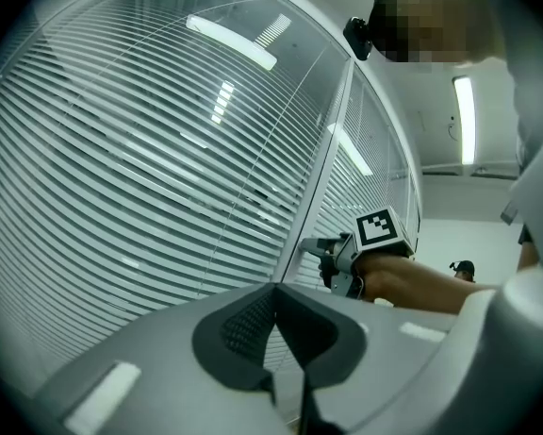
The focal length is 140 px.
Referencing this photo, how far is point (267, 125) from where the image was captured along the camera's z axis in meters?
0.30

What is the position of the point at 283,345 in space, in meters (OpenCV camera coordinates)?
(0.032, 0.388, 0.344)

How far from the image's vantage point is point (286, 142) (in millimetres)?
326

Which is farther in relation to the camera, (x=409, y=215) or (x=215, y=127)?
(x=409, y=215)

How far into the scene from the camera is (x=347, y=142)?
1.504ft

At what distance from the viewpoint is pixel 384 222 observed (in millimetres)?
169

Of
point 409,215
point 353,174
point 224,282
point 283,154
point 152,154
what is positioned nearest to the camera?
point 152,154

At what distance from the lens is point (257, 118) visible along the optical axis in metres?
0.29

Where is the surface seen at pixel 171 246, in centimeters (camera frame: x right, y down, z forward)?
(-17.2, 5.0, 21.5)

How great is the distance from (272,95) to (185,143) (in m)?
0.26

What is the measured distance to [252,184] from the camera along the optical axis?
287 mm

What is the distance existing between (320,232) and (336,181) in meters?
0.17

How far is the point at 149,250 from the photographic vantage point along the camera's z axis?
0.640ft

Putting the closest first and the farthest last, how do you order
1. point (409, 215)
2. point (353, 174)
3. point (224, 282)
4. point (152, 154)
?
point (152, 154) → point (224, 282) → point (353, 174) → point (409, 215)

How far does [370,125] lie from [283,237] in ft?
2.59

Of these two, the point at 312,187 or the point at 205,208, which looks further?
the point at 312,187

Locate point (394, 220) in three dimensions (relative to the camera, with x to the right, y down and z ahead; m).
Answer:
(0.170, 0.004, 0.159)

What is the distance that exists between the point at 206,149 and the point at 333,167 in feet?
1.19

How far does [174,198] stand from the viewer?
215 mm

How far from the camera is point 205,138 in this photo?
9.23 inches

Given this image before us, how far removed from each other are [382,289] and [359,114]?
760mm

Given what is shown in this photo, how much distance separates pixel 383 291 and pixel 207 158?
1.133 ft
